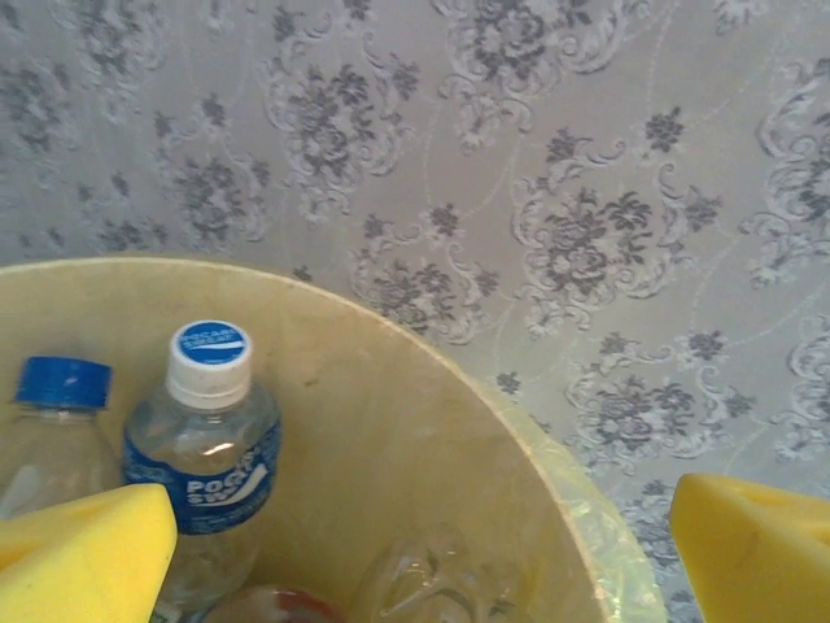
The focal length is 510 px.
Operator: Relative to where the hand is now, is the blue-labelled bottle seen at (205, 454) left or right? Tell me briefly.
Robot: Looks like left.
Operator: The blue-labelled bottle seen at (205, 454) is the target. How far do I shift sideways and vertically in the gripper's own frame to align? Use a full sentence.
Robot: The gripper should go 8.4 centimeters to the left and 6.4 centimeters down.
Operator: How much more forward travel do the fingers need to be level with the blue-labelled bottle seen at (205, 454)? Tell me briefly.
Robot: 8.7 centimeters or so.
